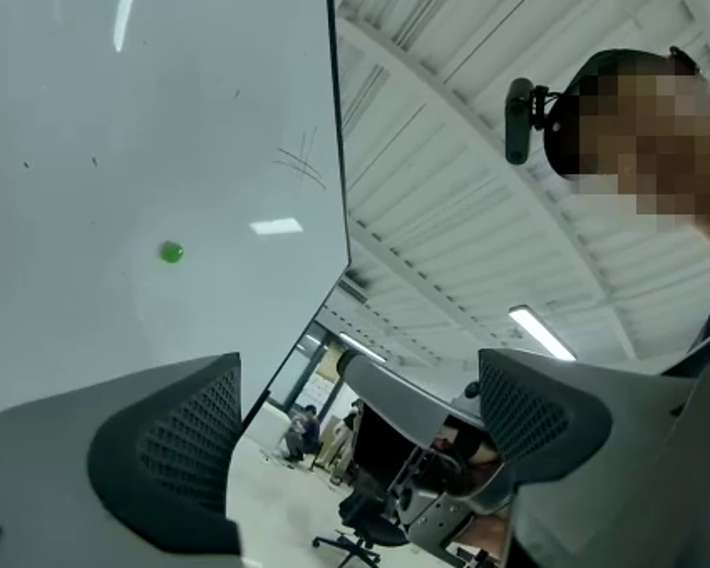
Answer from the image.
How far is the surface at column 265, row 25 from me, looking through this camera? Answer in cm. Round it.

28 cm.

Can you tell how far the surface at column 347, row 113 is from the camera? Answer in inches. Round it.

73 in.

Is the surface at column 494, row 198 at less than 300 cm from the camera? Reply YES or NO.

YES.

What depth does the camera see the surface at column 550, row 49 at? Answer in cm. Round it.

76 cm.

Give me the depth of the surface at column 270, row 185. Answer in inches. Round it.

21 in.

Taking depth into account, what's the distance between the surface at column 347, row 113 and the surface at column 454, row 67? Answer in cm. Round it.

100 cm.

